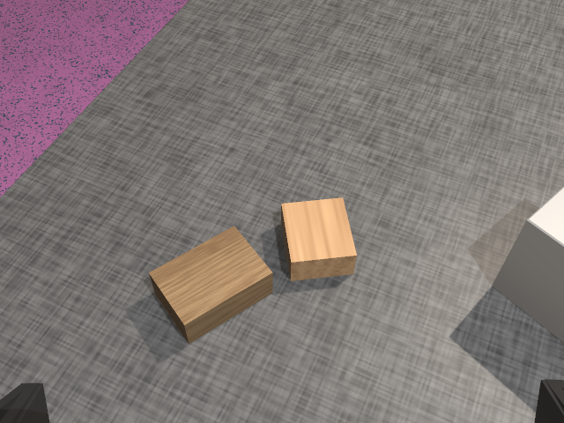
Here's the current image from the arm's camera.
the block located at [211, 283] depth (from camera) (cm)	32.7
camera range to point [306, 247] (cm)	34.4
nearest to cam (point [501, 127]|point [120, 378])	point [120, 378]
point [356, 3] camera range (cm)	51.6
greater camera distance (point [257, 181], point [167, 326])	point [257, 181]
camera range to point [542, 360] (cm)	32.5
